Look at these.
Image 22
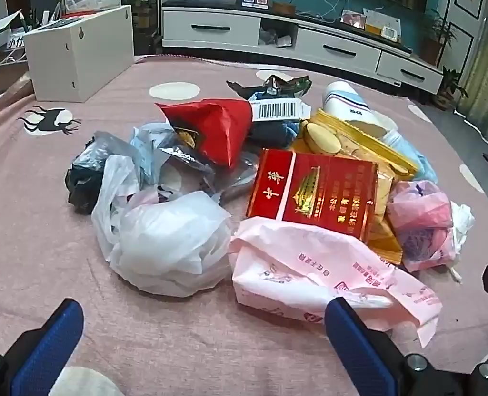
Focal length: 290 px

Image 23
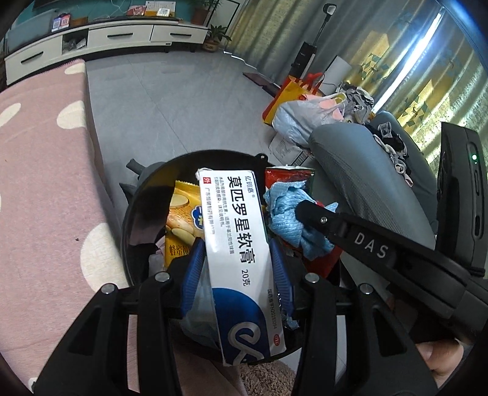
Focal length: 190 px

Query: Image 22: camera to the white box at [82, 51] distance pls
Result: 32.1 cm
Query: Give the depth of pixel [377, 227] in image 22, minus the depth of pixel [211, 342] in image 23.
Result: 9.1 cm
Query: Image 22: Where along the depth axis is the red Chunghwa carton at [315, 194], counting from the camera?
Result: 20.3 cm
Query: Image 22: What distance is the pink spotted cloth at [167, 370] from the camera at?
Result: 14.3 cm
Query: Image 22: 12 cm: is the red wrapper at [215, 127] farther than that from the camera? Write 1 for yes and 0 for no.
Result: 1
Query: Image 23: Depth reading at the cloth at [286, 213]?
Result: 16.2 cm
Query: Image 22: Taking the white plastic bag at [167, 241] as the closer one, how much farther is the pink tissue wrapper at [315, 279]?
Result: 2.2 cm
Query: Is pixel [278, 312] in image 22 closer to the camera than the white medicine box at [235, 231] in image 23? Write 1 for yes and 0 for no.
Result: 0
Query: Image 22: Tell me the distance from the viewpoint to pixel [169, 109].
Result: 21.9 cm
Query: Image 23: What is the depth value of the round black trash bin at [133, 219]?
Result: 13.5 cm
